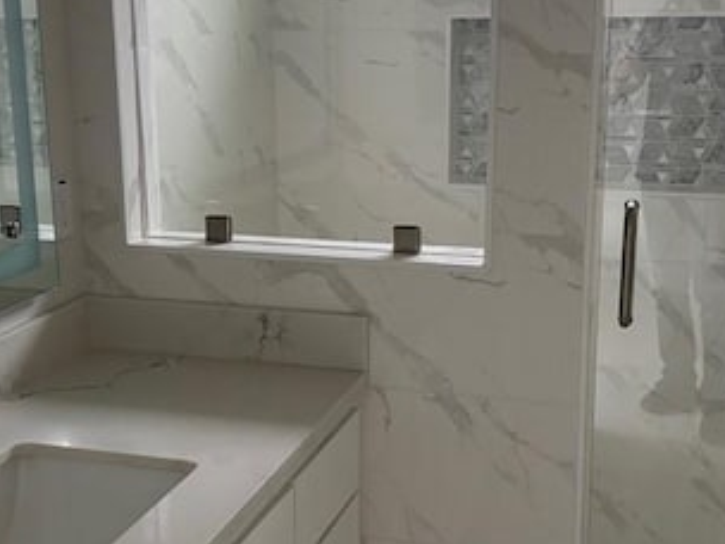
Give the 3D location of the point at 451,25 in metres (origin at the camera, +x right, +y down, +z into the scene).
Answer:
(0.21, -0.57, 2.50)

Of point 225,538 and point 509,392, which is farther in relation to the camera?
point 509,392

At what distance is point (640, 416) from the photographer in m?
2.19

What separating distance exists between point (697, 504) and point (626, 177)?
0.75 meters

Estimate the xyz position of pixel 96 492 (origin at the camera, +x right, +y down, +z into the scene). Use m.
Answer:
(-0.39, 0.33, 1.61)

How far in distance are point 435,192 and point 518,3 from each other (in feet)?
2.35

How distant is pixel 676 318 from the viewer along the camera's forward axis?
2235mm

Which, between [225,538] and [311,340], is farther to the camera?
[311,340]

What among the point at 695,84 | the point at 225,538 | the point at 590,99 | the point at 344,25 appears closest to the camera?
the point at 225,538

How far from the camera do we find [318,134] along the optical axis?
108 inches

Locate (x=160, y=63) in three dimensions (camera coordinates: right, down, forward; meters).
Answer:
(-0.41, -0.42, 2.18)

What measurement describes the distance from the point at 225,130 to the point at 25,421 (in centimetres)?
99

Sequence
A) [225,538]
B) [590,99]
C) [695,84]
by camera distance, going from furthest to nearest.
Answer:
[695,84] > [590,99] > [225,538]

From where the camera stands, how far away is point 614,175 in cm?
206

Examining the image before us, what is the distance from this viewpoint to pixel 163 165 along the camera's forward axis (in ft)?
7.03

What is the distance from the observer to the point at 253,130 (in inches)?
104

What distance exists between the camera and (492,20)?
1754mm

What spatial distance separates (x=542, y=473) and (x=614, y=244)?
48 cm

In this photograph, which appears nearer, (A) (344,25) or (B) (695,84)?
(B) (695,84)

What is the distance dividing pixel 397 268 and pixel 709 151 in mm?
720

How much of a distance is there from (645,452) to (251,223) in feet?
3.06

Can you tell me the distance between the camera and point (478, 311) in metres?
1.85

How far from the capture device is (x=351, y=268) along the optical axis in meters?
1.90
